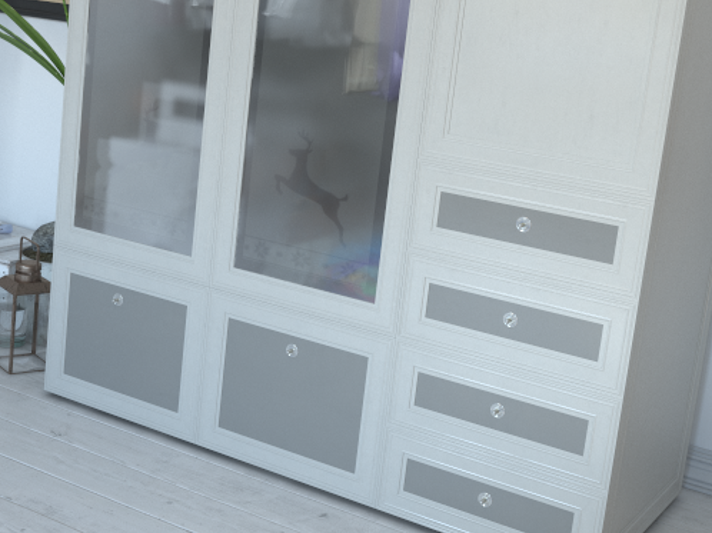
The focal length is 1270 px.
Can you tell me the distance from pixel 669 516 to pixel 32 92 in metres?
2.34

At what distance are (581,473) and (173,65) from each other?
3343mm

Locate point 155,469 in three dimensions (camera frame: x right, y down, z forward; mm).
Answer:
(-450, 455, 2835)

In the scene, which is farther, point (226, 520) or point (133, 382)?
point (133, 382)

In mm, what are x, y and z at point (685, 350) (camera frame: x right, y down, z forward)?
(707, 180, 2849)

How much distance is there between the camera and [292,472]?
9.35ft

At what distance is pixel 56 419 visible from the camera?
9.98 feet

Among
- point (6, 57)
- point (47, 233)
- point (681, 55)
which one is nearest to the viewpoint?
point (681, 55)

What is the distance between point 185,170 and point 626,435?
10.9ft

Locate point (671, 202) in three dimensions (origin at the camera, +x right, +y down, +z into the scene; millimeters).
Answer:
(596, -125, 2491)

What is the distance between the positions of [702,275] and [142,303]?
126 centimetres

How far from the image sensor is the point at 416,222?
2.60m

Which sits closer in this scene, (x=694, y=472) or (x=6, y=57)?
(x=694, y=472)

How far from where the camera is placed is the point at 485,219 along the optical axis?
254 cm

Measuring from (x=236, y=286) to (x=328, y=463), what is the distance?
1.44ft

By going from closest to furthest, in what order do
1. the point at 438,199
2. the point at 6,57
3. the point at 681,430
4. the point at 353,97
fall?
1. the point at 438,199
2. the point at 681,430
3. the point at 6,57
4. the point at 353,97

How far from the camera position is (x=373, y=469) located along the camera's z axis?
2.75 metres

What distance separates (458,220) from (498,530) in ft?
2.07

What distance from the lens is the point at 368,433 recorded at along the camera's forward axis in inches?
108

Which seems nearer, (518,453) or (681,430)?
(518,453)

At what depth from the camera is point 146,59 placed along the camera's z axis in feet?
19.1

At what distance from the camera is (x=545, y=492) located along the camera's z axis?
256 centimetres

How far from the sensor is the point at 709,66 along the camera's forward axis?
2536 mm
